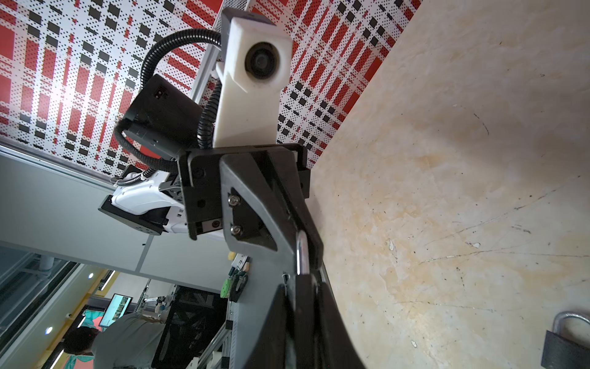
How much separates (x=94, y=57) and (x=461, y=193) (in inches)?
34.20

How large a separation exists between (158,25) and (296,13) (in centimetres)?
36.6

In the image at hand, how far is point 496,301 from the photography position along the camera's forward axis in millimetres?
219

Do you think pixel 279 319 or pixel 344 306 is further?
pixel 344 306

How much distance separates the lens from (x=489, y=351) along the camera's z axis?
0.210 metres

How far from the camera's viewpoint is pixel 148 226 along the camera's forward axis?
414 mm

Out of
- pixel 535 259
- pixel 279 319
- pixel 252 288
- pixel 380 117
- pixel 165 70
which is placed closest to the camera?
pixel 279 319

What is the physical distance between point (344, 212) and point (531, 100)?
33.6 centimetres

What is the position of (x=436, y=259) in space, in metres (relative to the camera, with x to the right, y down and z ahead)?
(0.189, 0.103, 0.285)

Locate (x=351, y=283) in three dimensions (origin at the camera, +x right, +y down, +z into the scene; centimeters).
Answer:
(9.8, 18.3, 39.1)

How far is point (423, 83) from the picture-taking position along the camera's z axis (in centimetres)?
43.4

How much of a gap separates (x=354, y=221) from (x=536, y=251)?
270mm

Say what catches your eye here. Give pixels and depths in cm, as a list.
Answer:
- padlock [303,297]: 7.9 cm

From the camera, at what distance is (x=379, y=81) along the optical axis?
58.4 cm

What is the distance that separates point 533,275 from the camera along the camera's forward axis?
205mm

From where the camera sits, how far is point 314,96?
26.91 inches

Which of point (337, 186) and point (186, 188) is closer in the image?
point (186, 188)

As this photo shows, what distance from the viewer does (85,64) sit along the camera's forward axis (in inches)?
21.46
